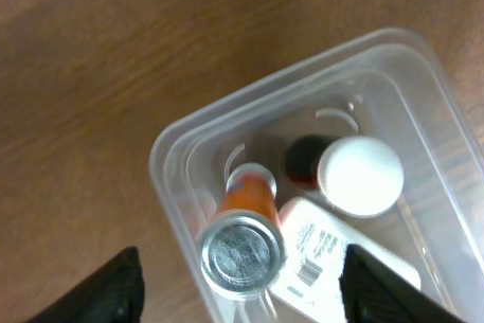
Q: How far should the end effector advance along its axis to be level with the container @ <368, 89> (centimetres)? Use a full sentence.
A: Only counting the approach direction, the container @ <368, 89> is forward of the fingertip plane by 16 centimetres.
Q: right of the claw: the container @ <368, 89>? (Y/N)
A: Y
